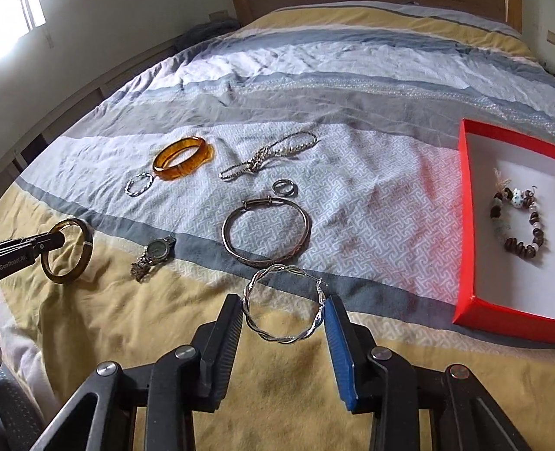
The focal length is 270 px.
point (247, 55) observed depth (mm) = 691
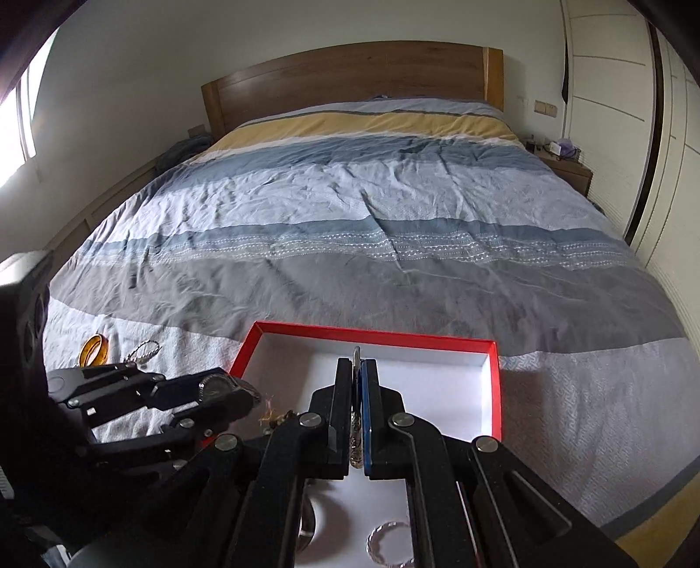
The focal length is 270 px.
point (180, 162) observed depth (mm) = 1333
